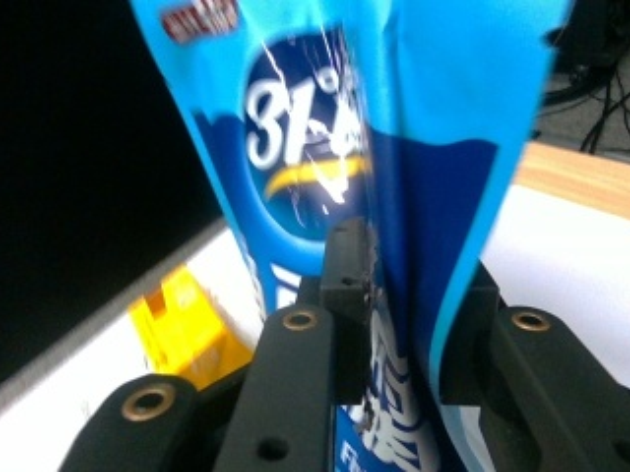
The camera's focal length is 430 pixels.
farther one between point column 597, row 189 and point column 219, row 366: point column 597, row 189
straight-line distance point column 579, row 136 to point column 591, row 288 (inches): 47.2
measured distance point column 148, row 347 to point column 597, row 189 (inches): 13.9
far object point column 621, row 52 vs point column 221, row 266: point column 621, row 52
depth separation point column 148, row 347 to point column 579, row 136 (inches): 39.7
distance camera to point column 591, row 288 (inches): 10.5
